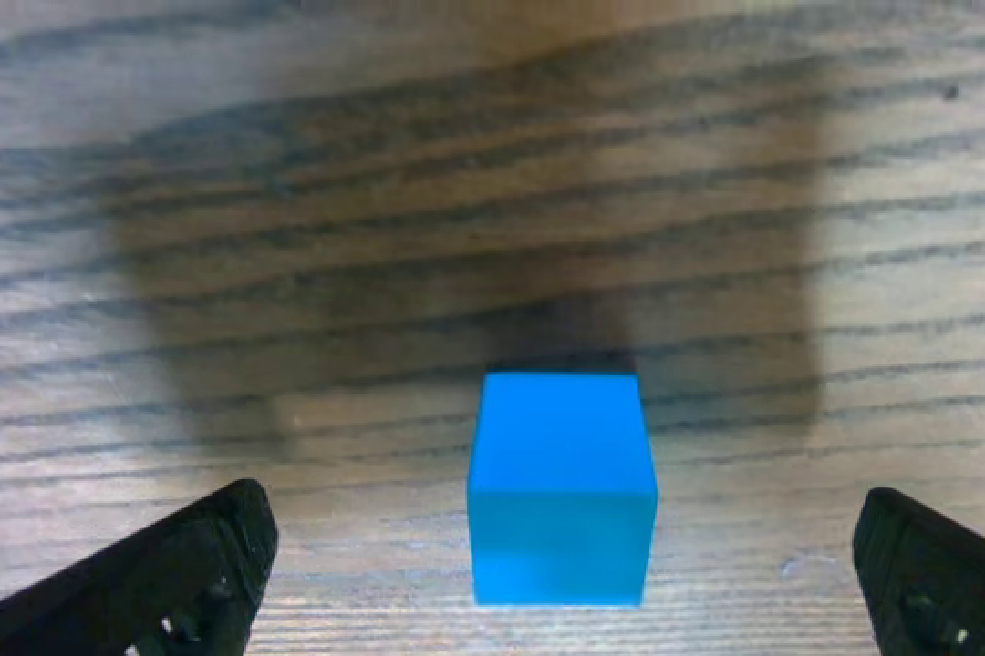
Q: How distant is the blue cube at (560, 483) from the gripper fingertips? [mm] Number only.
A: 22
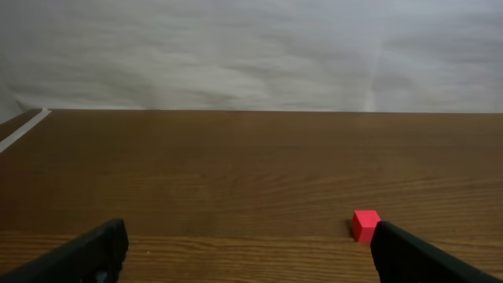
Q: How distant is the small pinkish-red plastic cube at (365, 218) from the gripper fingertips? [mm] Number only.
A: 255
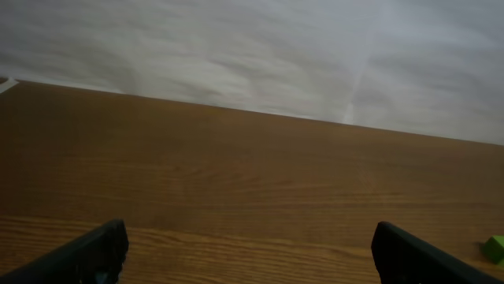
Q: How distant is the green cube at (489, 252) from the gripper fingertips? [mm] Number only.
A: 415
